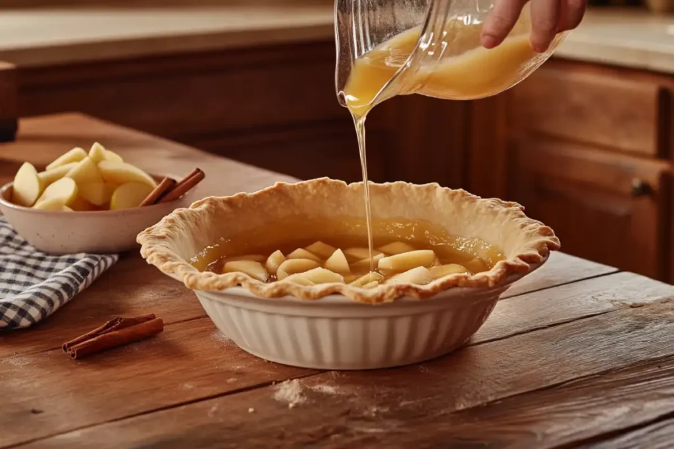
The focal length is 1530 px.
Q: Could you tell me how long the unbaked pie crust is in the real world?
(a) 28.3 centimetres
(b) 17.1 centimetres
(c) 46.8 centimetres
A: a
Q: Measure the white ceramic pie dish at <347, 306> to the unbaked pie crust at <346, 201>, straight line.
(a) 29.6 centimetres
(b) 19.8 centimetres
A: b
